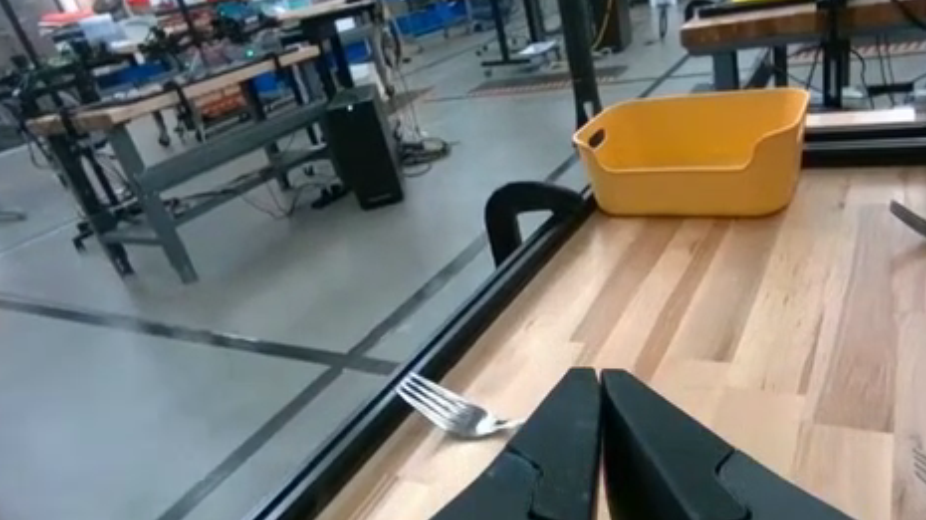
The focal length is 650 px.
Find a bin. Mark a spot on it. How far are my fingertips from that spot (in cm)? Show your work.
Where the fingertips would meet: pixel (603, 399), depth ~ 11.0 cm
Bin: pixel (701, 134), depth ~ 67.8 cm
Ahead = object depth - fingertip depth = 67.8 - 11.0 = 56.8 cm
Right of the fingertips ~ 15.6 cm
Down from the fingertips ~ -17.9 cm
Straight-line distance = sqrt(ahead**2 + right**2 + down**2) = sqrt(56.8**2 + 15.6**2 + (-17.9)**2) = 61.6 cm
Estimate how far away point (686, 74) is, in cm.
459.8
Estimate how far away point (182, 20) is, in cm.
373.7
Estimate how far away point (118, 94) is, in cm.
313.3
